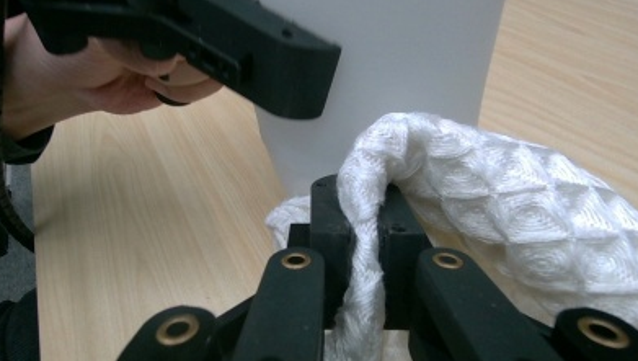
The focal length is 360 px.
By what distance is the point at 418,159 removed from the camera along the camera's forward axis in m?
0.100

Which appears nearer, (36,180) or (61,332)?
(61,332)

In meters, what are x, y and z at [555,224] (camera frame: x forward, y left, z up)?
(0.091, -0.061, -0.011)

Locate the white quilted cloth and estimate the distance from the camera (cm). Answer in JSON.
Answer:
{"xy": [496, 231], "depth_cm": 10.0}

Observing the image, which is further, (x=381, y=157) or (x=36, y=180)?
(x=36, y=180)

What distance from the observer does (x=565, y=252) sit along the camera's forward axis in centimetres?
9.0

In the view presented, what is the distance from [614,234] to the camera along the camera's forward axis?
88 mm

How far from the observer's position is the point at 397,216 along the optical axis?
8.4 cm

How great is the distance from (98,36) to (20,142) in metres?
0.130

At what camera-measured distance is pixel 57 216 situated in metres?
0.273

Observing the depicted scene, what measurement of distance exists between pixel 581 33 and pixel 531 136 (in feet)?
0.498

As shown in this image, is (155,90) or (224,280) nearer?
(155,90)

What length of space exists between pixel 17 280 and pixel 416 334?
135.5 cm

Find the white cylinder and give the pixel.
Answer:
(381, 66)

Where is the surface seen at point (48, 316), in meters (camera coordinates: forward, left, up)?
(0.219, 0.170, -0.085)

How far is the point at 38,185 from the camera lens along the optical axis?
300 millimetres

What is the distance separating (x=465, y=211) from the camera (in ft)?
0.347

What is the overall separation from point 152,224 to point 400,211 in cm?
22.0

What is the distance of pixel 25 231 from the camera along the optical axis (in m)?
0.251
